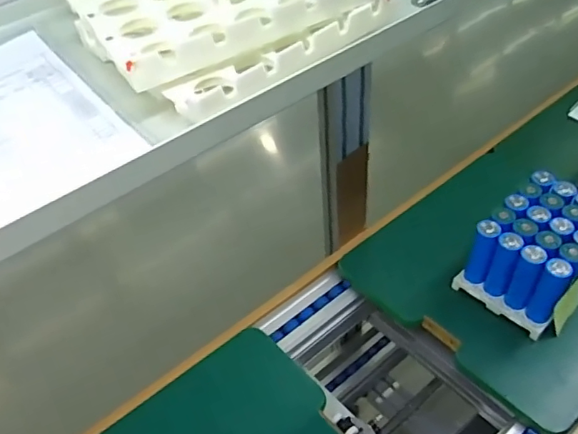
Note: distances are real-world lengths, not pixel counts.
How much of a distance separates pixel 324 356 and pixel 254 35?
1.056 meters

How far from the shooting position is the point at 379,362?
1.364 meters

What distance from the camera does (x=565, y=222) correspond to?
0.861 m

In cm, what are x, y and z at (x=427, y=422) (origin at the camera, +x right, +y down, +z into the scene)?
(35.2, 52.1, 124.9)

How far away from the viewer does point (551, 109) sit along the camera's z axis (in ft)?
4.672

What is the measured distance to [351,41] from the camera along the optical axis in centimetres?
49.5

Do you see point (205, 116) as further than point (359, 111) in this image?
No

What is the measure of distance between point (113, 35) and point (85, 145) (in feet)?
0.318

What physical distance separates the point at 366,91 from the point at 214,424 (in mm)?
596

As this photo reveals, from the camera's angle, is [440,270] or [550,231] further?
[440,270]

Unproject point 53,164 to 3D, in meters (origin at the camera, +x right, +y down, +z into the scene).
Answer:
(-0.177, -0.036, 0.420)

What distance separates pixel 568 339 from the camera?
0.854 meters

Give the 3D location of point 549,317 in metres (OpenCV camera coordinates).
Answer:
(0.439, 0.170, 0.839)

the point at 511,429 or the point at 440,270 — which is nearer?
the point at 511,429

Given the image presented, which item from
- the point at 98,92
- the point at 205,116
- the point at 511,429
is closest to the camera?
the point at 205,116

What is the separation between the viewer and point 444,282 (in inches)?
37.48

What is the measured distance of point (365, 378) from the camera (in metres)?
1.359

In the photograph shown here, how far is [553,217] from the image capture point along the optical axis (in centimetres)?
87.4

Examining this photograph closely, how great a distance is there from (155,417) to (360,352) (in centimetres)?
63.2

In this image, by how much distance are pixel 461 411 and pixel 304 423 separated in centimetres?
56.7

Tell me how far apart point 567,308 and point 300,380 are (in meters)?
0.471

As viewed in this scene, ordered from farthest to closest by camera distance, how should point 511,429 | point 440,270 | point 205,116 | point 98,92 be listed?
point 440,270
point 511,429
point 98,92
point 205,116

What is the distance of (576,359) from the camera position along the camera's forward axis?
2.727 feet
